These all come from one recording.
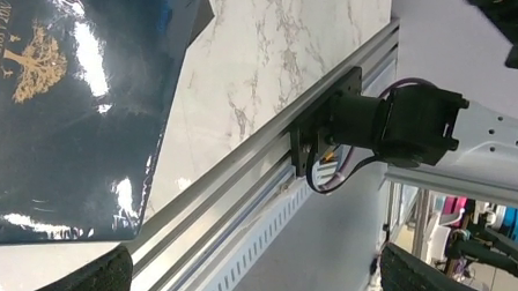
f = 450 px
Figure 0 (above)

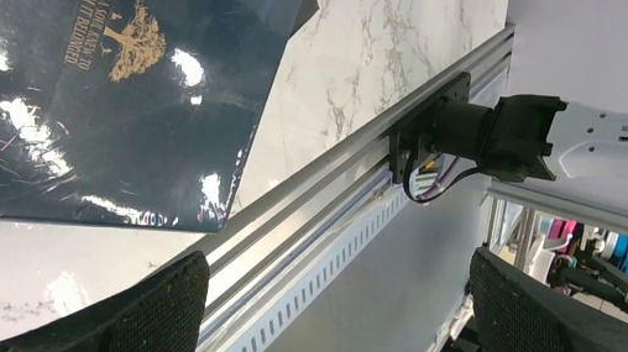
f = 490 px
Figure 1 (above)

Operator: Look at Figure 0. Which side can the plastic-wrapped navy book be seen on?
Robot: left
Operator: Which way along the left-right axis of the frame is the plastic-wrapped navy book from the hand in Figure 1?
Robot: left
